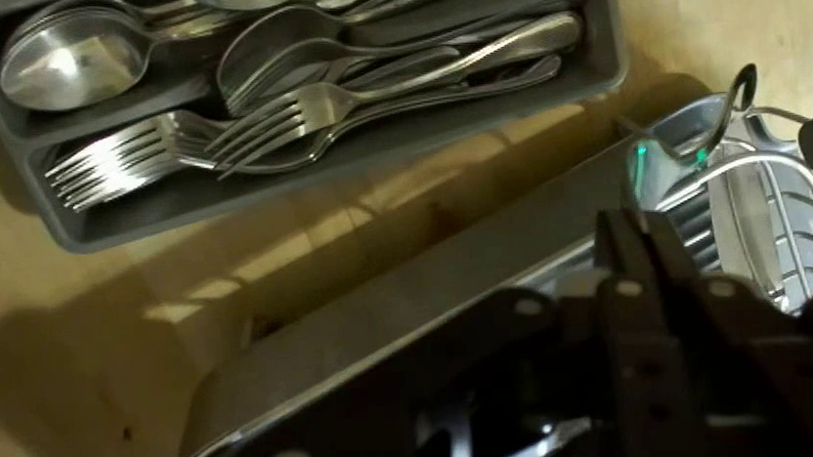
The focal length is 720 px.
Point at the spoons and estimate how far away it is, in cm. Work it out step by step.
Position in the image: (74, 59)
Edges: (98, 8), (125, 89)
Size in the image = sqrt((125 - 98)**2 + (89 - 8)**2) = 85 px
True size ~ 3.9 cm
Depth = focal length * true size / size in the image = 720 * 3.9 / 85 = 33.0 cm
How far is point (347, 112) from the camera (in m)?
0.379
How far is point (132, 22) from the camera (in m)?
0.346
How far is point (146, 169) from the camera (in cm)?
36.6
